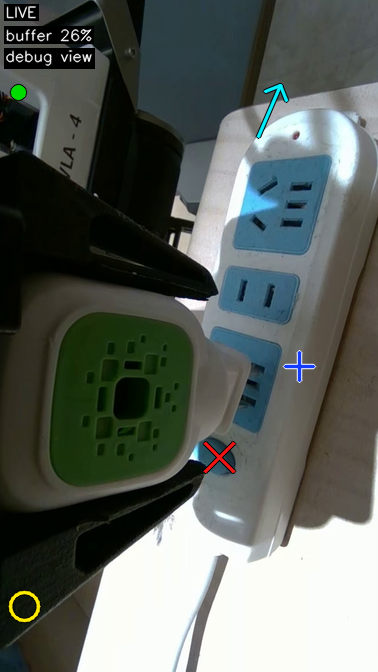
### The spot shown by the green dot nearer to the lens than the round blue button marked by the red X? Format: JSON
{"estimate": false}

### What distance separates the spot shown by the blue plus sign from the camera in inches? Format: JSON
{"estimate_in": 5.8}

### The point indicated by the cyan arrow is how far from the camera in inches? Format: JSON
{"estimate_in": 46.7}

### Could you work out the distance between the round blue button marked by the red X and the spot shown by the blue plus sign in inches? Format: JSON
{"estimate_in": 2.1}

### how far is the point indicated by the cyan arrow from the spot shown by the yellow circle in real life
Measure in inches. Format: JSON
{"estimate_in": 56.3}

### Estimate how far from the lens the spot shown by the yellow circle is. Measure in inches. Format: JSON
{"estimate_in": 2.5}

